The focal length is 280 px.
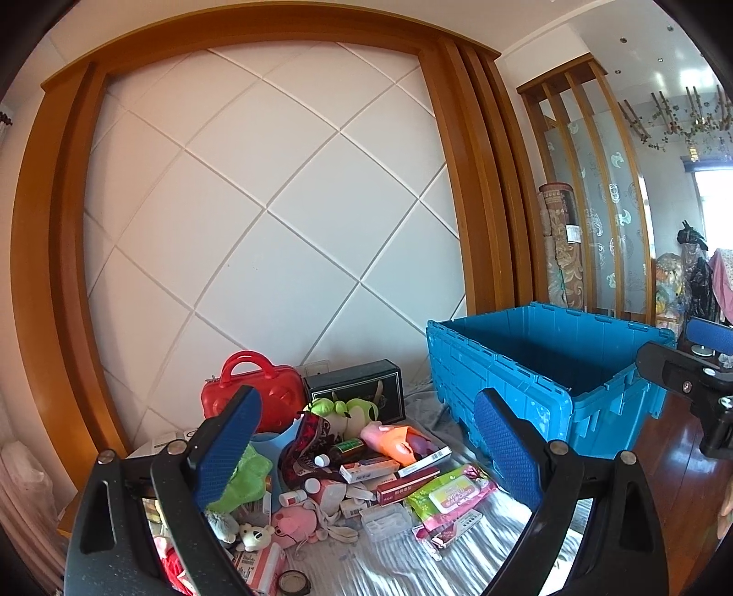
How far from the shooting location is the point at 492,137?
3.274 feet

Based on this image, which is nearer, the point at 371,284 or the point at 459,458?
the point at 459,458

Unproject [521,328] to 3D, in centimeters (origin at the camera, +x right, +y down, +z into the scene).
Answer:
(52.3, 5.9, 83.6)

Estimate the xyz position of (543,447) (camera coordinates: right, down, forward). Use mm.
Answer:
(58, 45, 70)

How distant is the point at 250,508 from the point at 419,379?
830 millimetres

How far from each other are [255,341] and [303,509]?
595 millimetres

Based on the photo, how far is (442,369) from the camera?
70.2 cm

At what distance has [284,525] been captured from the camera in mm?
374

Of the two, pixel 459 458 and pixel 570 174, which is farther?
pixel 570 174

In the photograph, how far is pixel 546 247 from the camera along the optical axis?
118.1cm

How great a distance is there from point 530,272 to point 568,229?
39.5 cm

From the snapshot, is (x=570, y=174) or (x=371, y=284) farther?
(x=570, y=174)

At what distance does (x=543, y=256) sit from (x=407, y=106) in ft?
3.056

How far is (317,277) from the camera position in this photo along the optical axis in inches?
37.20

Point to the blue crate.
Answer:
(541, 367)

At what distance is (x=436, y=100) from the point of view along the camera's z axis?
3.084 ft

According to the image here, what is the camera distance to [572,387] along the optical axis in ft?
2.045

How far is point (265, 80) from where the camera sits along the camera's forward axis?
78.0cm
